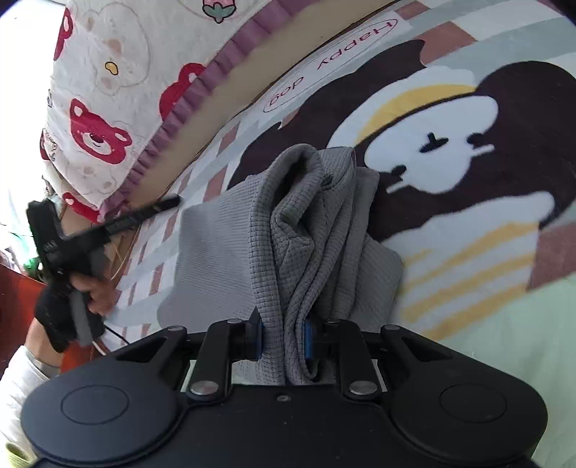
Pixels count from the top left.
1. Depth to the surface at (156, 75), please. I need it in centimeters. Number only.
44.4
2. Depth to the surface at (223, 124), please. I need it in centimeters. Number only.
56.0
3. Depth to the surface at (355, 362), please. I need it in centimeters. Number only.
6.8
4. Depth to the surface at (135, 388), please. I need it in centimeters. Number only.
5.1
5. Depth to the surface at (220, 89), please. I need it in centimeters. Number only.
47.6
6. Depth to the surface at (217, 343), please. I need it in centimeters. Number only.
7.9
